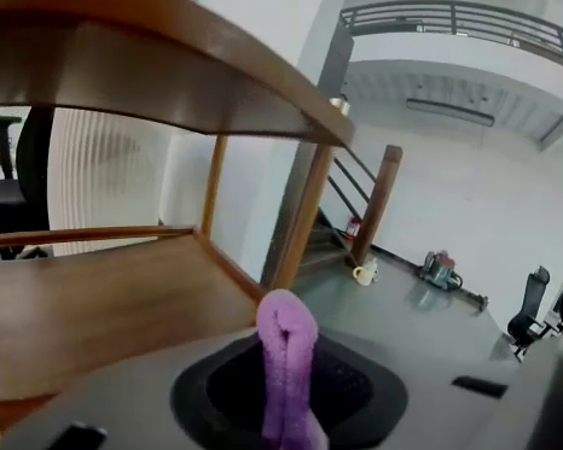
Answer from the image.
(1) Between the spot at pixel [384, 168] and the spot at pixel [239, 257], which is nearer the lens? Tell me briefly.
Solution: The spot at pixel [239, 257], I think.
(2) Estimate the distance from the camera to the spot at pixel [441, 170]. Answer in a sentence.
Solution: I'd estimate 5.6 ft.
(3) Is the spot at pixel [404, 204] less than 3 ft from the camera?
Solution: no
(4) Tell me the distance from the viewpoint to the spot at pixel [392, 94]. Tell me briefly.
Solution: Approximately 6.3 ft.
